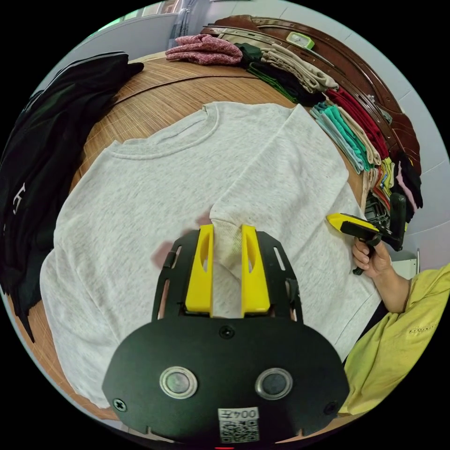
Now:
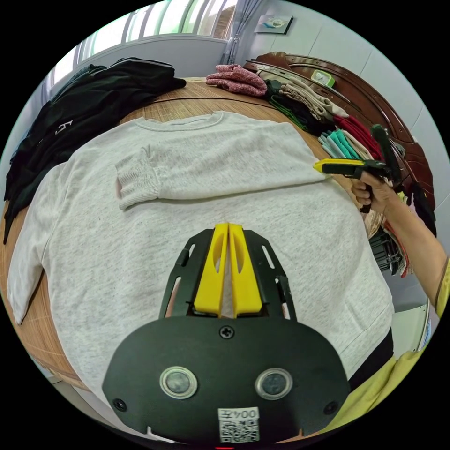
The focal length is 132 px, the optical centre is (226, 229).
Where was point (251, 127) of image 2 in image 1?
[258, 123]
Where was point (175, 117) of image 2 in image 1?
[158, 122]
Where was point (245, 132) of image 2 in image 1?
[256, 135]
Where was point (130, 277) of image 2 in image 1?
hidden
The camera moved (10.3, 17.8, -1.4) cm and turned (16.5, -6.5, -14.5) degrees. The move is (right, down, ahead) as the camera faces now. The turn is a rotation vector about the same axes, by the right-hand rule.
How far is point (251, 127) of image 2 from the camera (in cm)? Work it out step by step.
In image 1: (258, 123)
Lens distortion: too large to triangulate
Estimated depth ≈ 37.0 cm
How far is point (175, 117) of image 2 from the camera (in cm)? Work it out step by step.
In image 1: (158, 122)
Lens distortion: too large to triangulate
Estimated depth ≈ 34.7 cm
